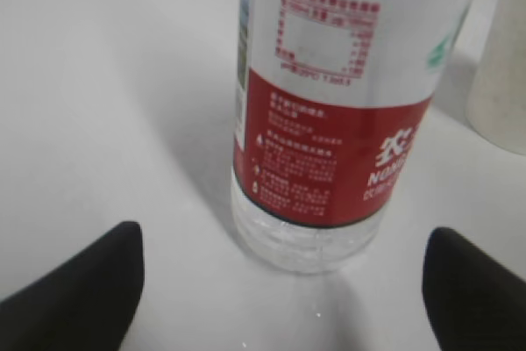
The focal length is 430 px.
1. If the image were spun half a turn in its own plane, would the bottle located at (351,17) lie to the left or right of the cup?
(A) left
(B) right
(B)
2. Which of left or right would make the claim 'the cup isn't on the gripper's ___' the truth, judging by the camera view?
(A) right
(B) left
(B)
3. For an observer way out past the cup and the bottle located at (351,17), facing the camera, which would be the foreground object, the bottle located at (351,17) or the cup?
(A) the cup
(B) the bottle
(A)
